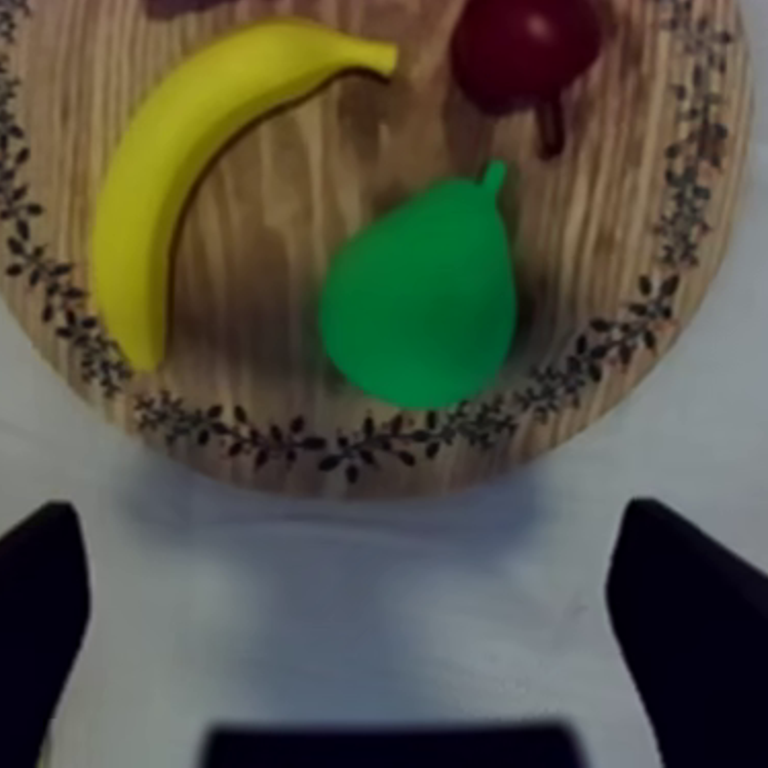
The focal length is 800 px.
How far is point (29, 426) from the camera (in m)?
0.368
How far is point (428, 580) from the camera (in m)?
0.361
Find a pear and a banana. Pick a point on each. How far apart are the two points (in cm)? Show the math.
Pear: pixel (417, 300), depth ≈ 27.2 cm
Banana: pixel (270, 64), depth ≈ 28.5 cm
Difference across the image ≈ 10.7 cm
Depth difference = 28.5 − 27.2 = 1.3 cm
Straight-line distance = √(difference across the image² + depth difference²) = √(10.7² + 1.3²) = 10.8 cm
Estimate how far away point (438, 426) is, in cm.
33.5
